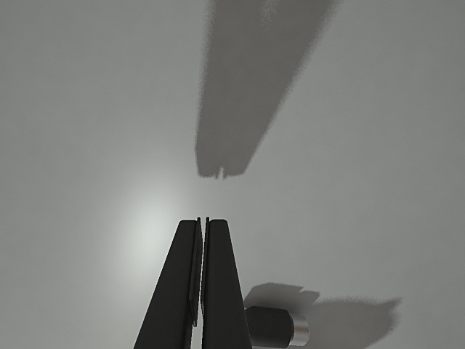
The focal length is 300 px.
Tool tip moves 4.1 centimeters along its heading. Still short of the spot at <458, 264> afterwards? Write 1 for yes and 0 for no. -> 0
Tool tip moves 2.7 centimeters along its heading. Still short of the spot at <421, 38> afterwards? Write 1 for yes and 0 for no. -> 0
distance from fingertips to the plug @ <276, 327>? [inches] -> ~3.6 inches
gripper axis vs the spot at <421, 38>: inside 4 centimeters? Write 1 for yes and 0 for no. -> 0
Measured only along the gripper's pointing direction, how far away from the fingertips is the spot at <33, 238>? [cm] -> ~1.4 centimeters
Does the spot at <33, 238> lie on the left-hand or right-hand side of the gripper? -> Left
